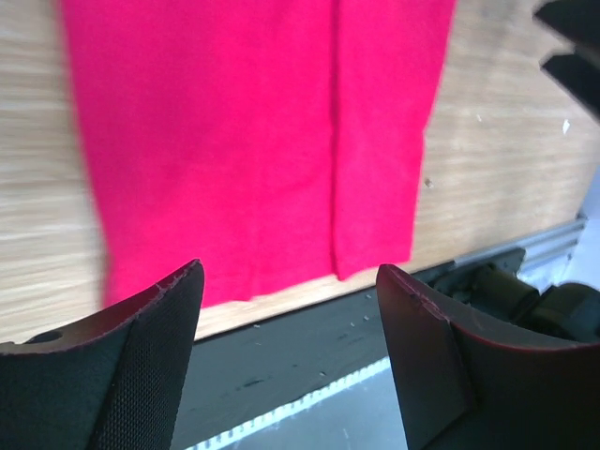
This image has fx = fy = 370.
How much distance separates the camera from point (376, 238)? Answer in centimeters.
approximately 32.7 centimeters
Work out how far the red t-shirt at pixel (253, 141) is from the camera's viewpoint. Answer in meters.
approximately 0.228 meters
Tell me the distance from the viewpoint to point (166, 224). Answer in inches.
approximately 8.6 inches
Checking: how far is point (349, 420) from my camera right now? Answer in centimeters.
approximately 43.5 centimeters
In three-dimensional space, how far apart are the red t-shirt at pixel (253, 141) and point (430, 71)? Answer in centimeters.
approximately 15.9 centimeters
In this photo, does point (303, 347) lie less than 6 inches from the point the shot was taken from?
no
